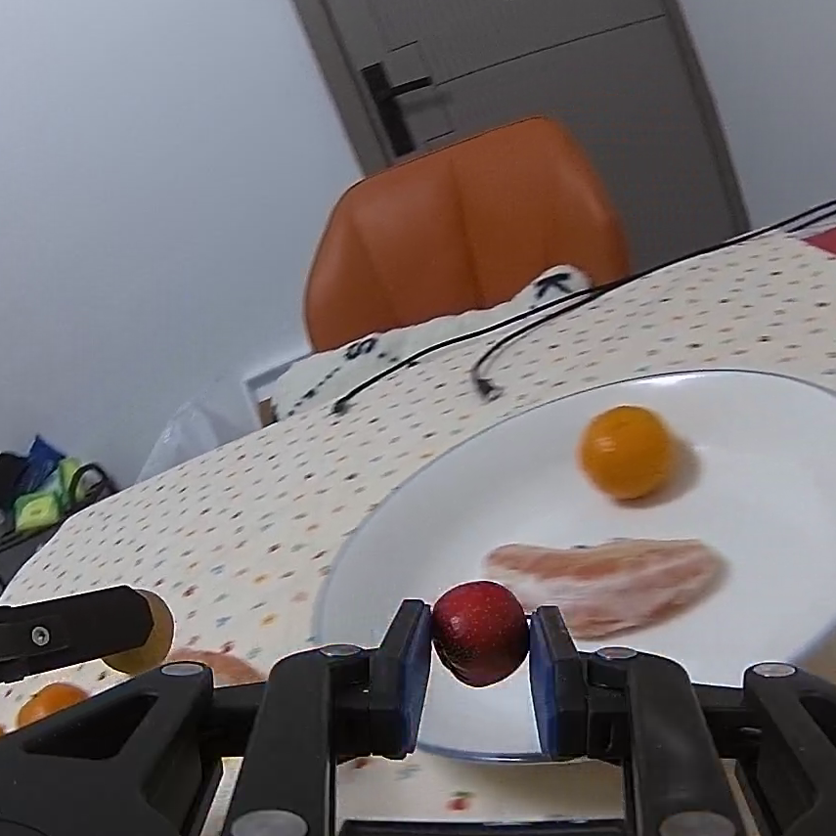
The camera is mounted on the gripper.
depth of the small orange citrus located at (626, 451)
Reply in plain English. The camera sees the small orange citrus located at (626, 451) at a depth of 28.8 centimetres.
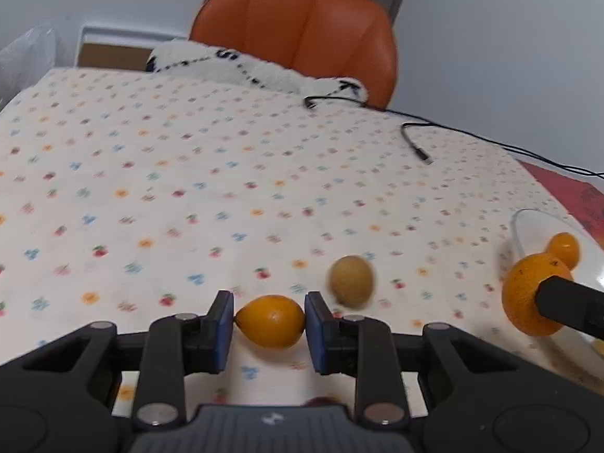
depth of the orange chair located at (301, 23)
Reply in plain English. The camera sees the orange chair located at (301, 23) at a depth of 83.9 centimetres.
